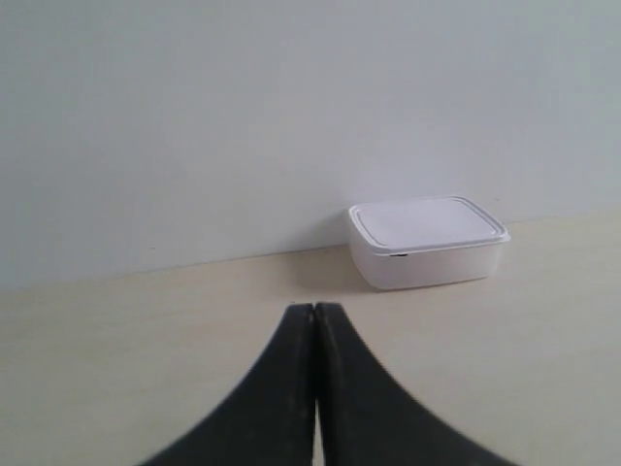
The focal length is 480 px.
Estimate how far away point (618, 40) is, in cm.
64.2
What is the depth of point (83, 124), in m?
0.532
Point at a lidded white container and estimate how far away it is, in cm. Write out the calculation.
Location: (427, 254)
Endpoints: (350, 249), (509, 236)
Size in pixels = sqrt((509 - 350)**2 + (249 - 236)**2) = 160 px
Actual size ~ 19.4 cm
Depth = focal length * actual size / size in pixels = 480 * 19.4 / 160 = 58.2 cm
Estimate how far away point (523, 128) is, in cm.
67.5
